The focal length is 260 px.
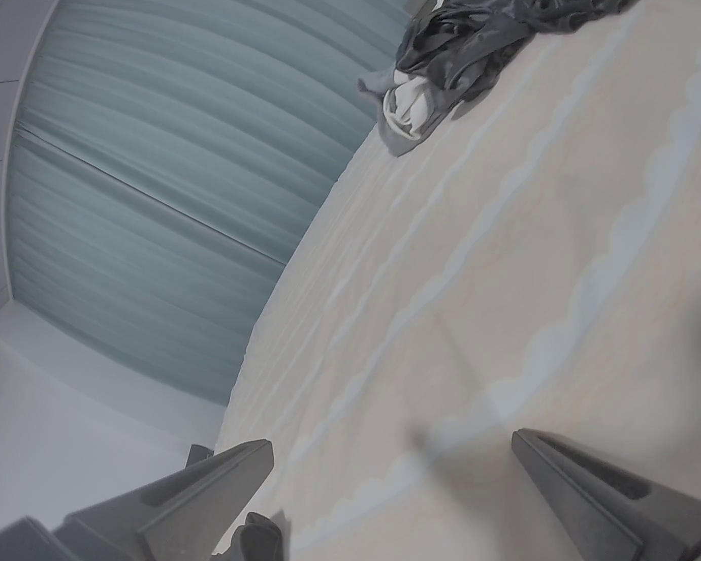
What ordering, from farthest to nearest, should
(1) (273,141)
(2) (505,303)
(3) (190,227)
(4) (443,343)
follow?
(3) (190,227)
(1) (273,141)
(4) (443,343)
(2) (505,303)

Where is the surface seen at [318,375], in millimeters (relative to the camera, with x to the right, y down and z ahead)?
(-32, 90, 242)

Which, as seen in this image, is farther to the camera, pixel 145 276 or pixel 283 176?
pixel 145 276

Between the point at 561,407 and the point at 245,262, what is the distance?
1756 mm

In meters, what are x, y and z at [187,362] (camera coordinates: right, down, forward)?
(-1.380, 0.636, 1.964)

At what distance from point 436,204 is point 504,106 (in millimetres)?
103

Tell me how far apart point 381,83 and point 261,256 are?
1.449 metres

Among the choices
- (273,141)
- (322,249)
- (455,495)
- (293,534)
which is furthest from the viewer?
(273,141)

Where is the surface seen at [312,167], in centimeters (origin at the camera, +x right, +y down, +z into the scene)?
(-21.9, -62.3, 141.9)

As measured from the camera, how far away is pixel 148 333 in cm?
181.6

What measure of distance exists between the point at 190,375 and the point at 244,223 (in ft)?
4.762

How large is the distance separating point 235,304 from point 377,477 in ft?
6.096

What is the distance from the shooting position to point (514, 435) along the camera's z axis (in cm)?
6.3

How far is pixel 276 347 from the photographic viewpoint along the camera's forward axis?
52.1cm

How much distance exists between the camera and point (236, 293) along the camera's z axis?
1.743 metres

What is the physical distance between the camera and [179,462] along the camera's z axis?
1660 mm

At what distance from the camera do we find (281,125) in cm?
130.6

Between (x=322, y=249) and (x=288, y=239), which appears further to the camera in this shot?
(x=288, y=239)

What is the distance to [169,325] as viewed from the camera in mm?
1801

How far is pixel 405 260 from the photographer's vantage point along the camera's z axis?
0.194 metres

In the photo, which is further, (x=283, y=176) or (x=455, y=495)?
(x=283, y=176)

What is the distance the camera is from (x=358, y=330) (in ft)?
0.687

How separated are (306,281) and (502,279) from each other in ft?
1.587
